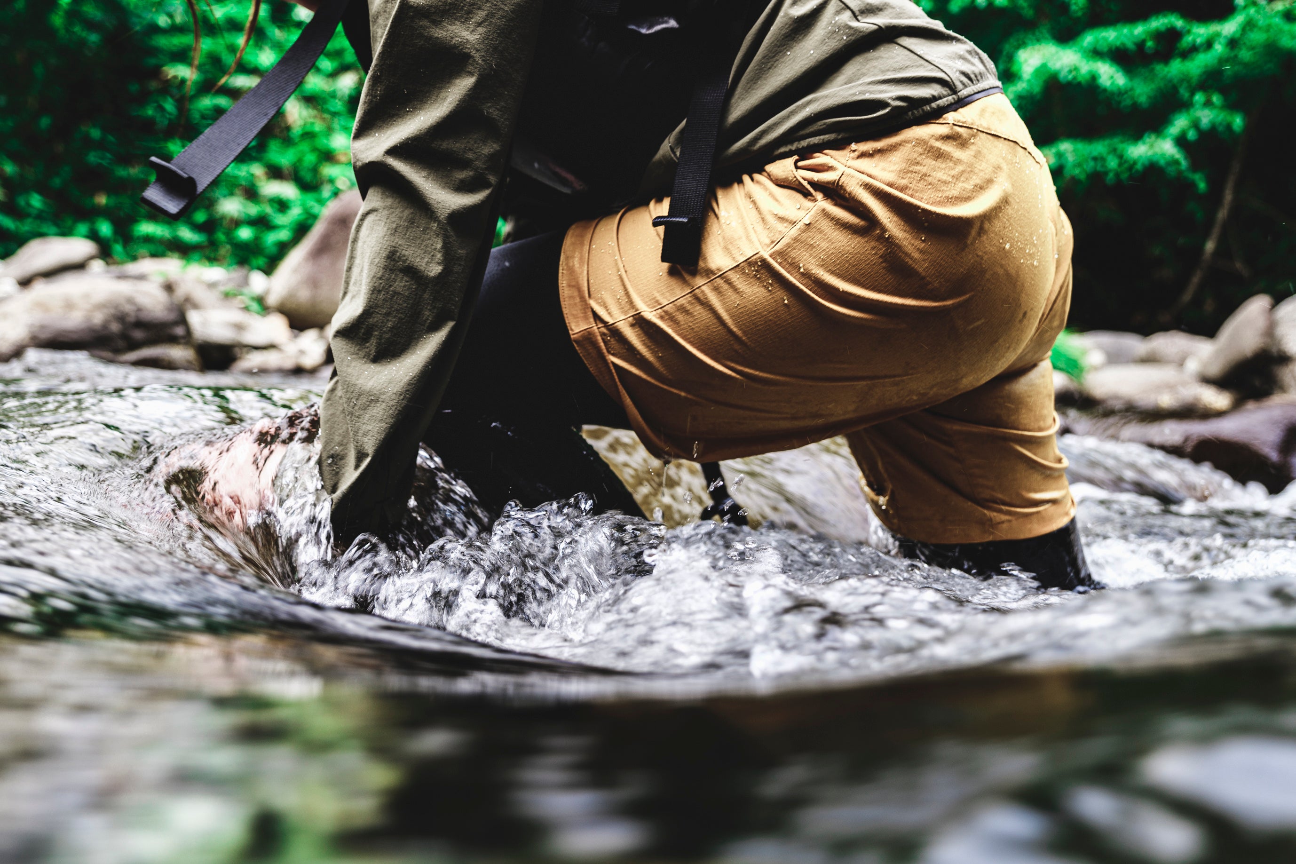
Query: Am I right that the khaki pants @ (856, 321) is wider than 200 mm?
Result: yes
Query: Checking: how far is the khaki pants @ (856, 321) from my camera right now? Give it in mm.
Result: The khaki pants @ (856, 321) sits about 981 mm away.
